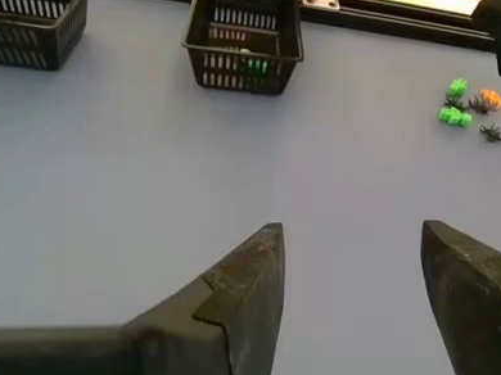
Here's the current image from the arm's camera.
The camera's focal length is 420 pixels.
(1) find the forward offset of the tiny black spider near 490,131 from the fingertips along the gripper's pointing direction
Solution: 35.1 cm
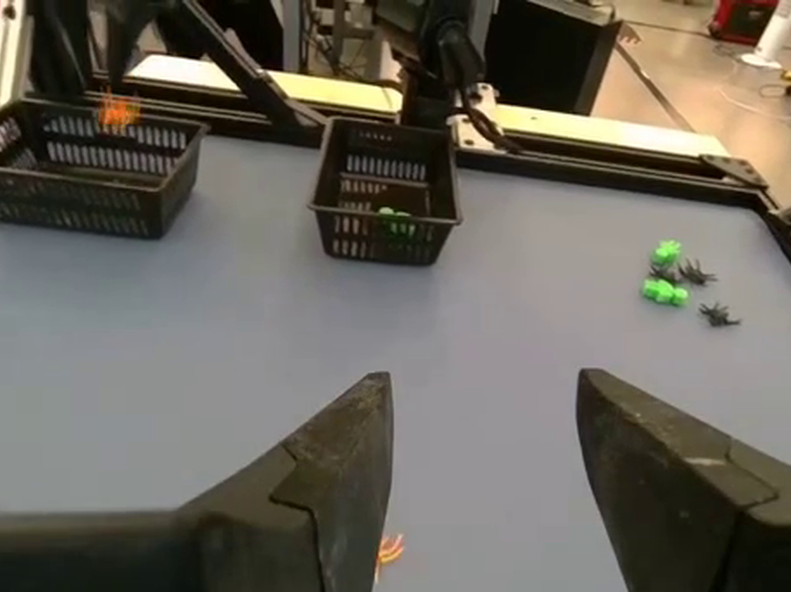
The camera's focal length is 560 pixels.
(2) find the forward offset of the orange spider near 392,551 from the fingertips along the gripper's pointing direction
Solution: 11.9 cm
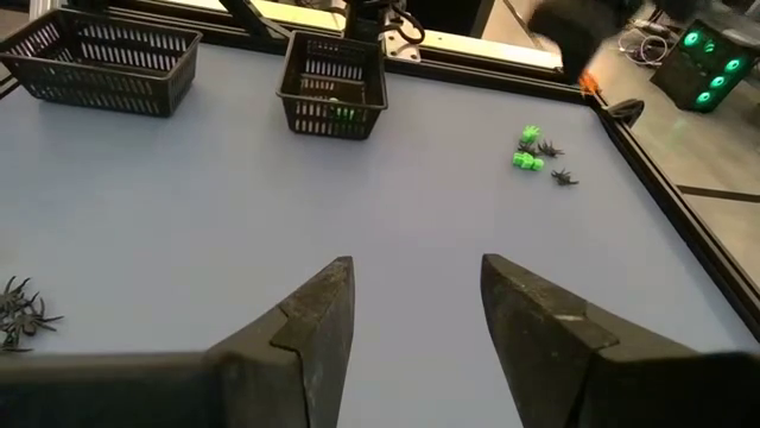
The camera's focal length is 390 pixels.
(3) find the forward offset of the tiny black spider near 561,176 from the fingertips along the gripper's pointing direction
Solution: 34.3 cm
